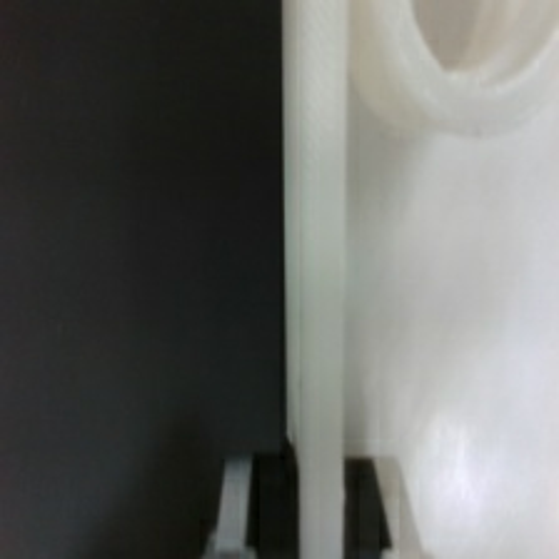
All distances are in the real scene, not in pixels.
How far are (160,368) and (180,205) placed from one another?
0.117 feet

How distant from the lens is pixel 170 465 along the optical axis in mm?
152

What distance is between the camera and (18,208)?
5.92 inches

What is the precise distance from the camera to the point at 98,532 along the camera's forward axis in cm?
15.4

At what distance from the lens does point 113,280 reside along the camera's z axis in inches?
5.91

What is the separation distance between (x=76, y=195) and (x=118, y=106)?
0.083 ft

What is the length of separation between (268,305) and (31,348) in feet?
0.302

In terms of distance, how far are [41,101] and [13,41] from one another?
0.054 ft

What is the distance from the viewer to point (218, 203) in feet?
0.483

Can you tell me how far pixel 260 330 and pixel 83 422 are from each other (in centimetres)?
7.2

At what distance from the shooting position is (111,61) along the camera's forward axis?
0.146 meters

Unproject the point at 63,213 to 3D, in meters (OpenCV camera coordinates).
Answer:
(-0.083, -0.013, 0.150)

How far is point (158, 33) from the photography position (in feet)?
0.477

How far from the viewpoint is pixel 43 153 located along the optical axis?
149mm

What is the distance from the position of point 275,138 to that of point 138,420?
8.0cm

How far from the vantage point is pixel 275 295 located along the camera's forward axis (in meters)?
0.148

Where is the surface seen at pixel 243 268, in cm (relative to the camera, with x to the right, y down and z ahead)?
(-1.5, -0.1, 14.8)

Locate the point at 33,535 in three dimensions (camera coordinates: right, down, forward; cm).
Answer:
(-9.8, 5.8, 15.5)
